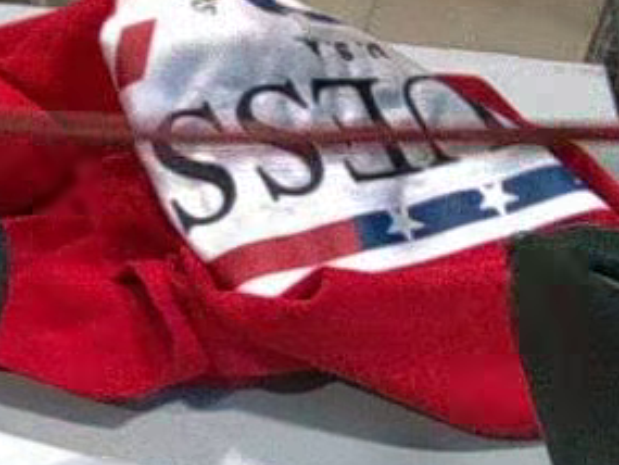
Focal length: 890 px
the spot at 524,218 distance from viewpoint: 28cm.
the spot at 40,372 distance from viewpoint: 24cm.
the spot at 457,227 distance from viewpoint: 27cm.
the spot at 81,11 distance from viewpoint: 30cm.
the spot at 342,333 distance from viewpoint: 24cm.
